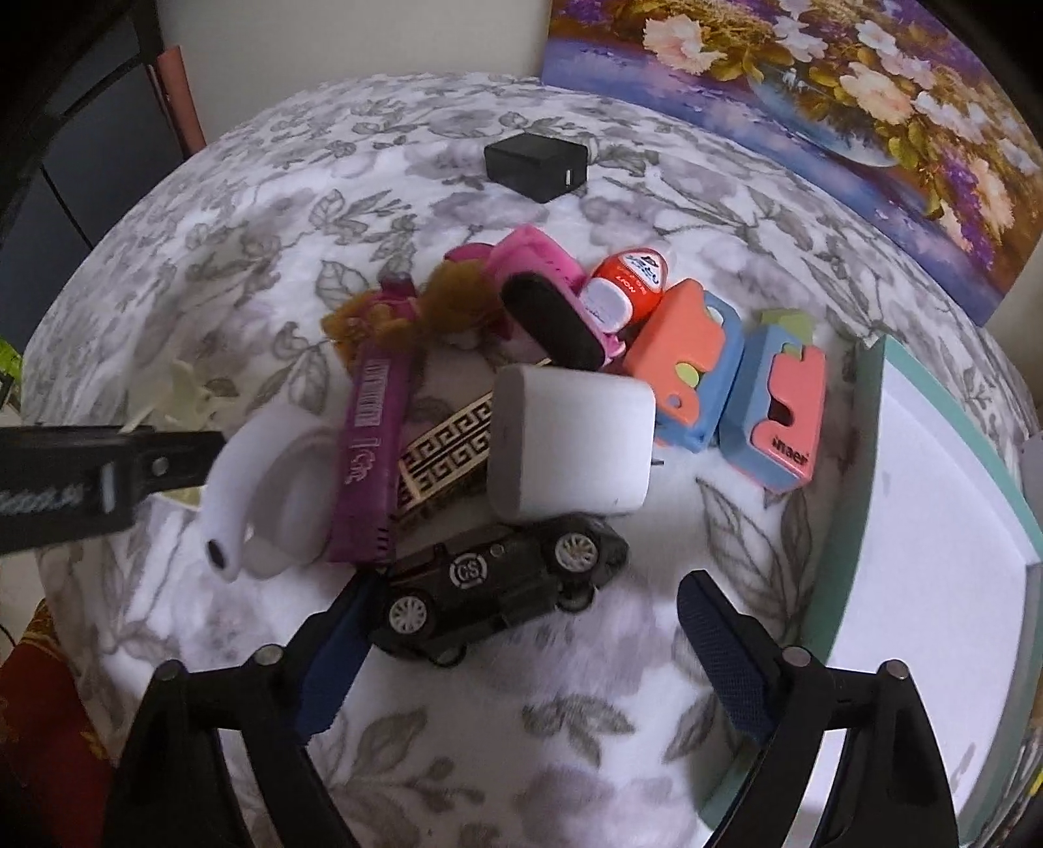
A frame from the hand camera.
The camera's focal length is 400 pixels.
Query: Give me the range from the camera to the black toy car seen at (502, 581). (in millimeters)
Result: 96 mm or so.
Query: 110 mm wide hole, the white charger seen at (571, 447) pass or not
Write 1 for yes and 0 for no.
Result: 1
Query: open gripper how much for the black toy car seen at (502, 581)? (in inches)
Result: I'd put it at 1.1 in.
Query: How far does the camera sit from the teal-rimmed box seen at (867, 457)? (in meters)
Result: It's about 0.115 m away.
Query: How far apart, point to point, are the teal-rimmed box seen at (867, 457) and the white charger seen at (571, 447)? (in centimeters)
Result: Around 12.1 cm.
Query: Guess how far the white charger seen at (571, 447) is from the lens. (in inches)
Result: It's roughly 4.1 in from the lens.
